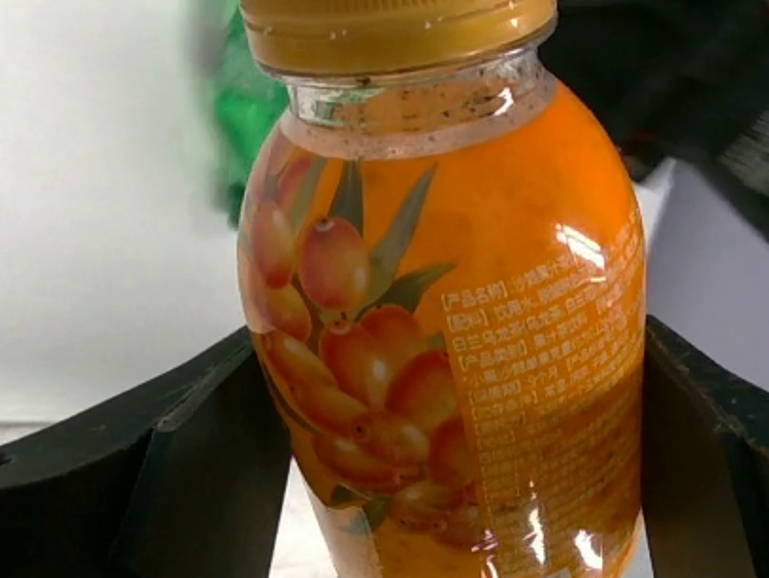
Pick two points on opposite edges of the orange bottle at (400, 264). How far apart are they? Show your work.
Physical size ≈ 5.8 cm
Endpoints: (240, 284), (642, 236)
Size in pixels = √((642 - 240)² + (284 - 236)²) = 405 px
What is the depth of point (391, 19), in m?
0.08
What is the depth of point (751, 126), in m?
0.27
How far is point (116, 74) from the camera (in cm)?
30.8
